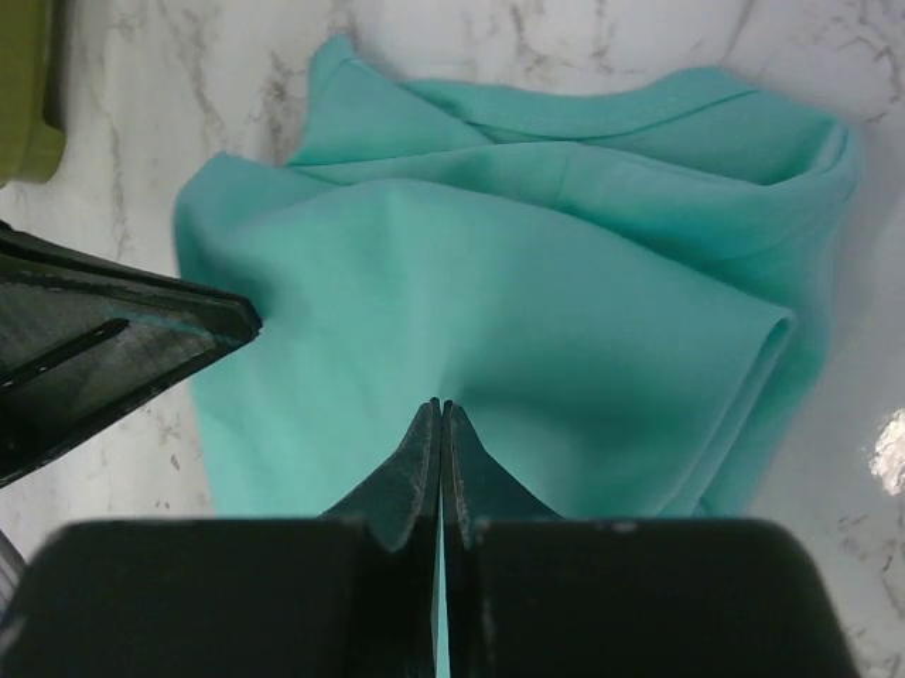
Question: how far away is the cloth @ (598, 271) from the camera in this shot
Answer: The cloth @ (598, 271) appears at a camera distance of 13.7 centimetres.

Question: How far do the fingertips need to slide left or right to match up with the cloth @ (598, 271)?
Answer: The lateral offset of the cloth @ (598, 271) from the gripper fingertips is 3.9 centimetres right.

